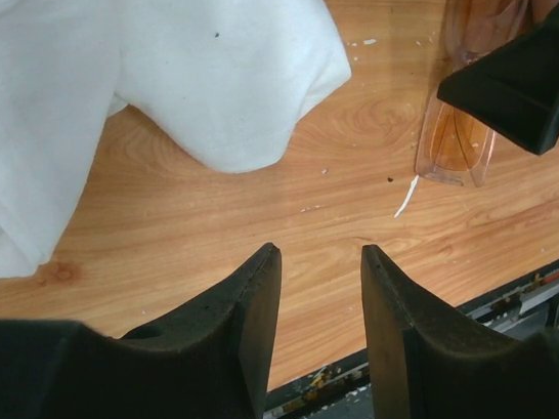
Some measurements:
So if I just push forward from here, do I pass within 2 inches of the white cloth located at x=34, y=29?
no
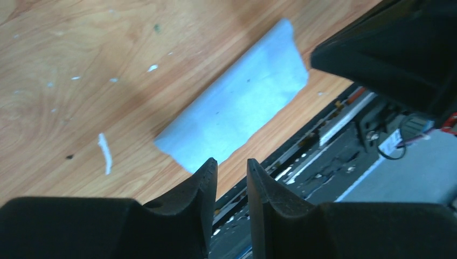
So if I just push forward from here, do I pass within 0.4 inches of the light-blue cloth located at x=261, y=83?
no
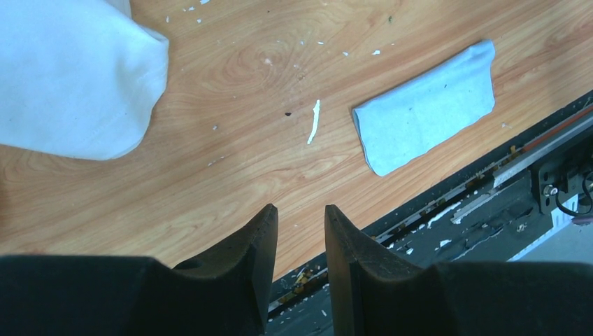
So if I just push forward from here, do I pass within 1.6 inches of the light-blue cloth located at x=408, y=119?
no
